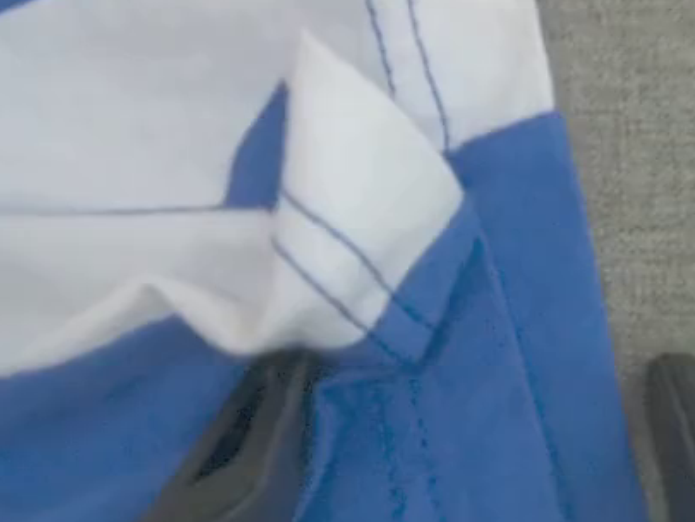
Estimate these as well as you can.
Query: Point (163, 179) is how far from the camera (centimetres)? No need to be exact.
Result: 11
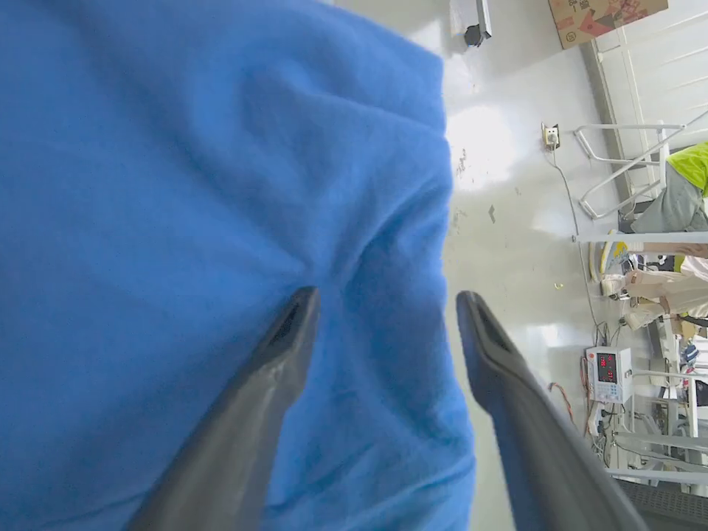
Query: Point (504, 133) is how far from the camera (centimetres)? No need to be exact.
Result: 132
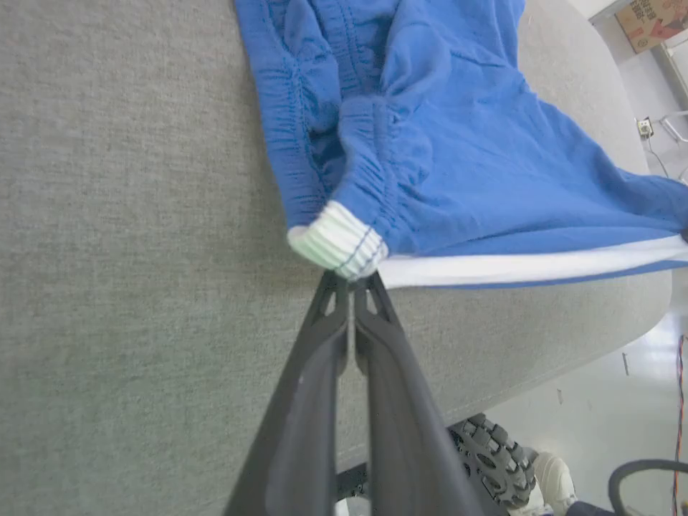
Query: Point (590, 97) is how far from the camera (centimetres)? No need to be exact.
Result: 39
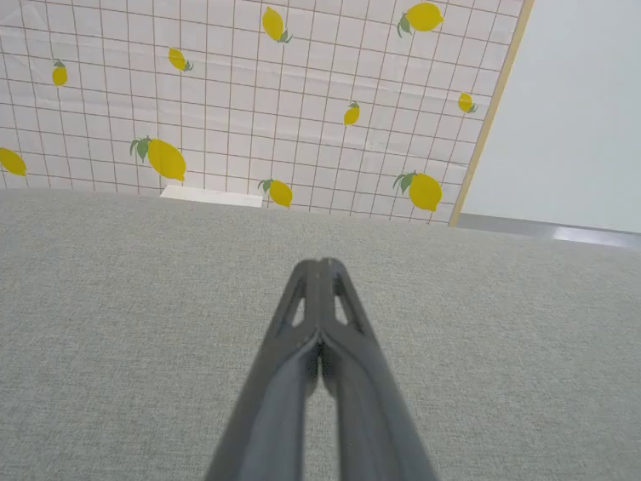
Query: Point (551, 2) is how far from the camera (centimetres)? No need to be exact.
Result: 94
